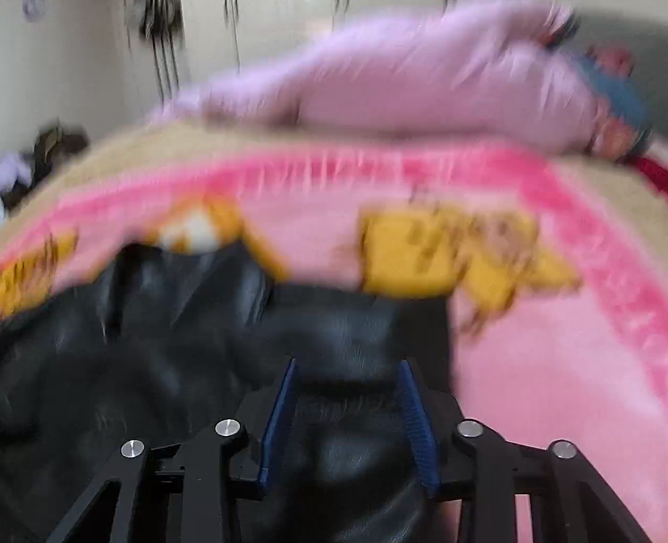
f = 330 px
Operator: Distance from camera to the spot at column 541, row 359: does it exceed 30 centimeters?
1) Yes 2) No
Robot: 2
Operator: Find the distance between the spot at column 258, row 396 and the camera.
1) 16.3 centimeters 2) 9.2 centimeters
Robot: 2
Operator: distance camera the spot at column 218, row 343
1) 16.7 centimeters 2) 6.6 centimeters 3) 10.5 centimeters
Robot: 1
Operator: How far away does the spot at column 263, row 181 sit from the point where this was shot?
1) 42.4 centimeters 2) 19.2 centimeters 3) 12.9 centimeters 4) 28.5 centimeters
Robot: 1
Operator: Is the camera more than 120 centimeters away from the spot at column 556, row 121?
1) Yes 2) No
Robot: 2
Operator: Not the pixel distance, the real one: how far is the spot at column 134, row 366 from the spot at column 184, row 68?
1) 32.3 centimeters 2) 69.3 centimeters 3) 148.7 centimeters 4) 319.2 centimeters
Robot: 4
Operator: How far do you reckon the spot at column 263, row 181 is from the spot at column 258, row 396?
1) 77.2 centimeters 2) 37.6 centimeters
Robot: 2
